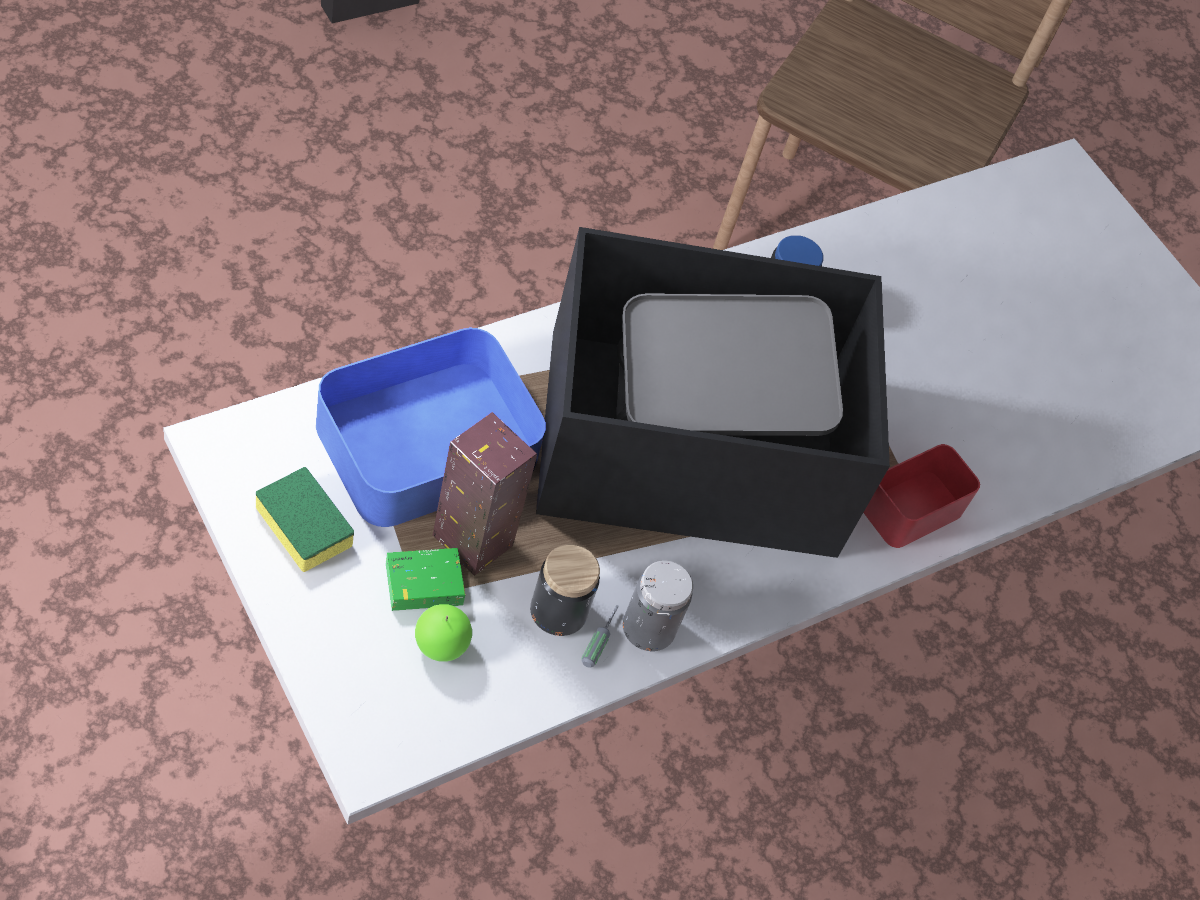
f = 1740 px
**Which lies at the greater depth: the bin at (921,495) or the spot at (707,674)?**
spot at (707,674)

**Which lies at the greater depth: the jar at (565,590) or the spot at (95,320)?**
spot at (95,320)

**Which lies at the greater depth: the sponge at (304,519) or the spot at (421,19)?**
spot at (421,19)

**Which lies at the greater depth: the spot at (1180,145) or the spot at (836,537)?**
spot at (1180,145)

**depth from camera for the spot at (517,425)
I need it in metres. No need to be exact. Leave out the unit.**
2.3

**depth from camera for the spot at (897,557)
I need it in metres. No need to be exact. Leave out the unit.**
2.3

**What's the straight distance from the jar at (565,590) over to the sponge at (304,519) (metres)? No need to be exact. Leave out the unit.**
0.3

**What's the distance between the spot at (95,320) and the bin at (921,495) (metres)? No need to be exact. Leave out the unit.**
1.7

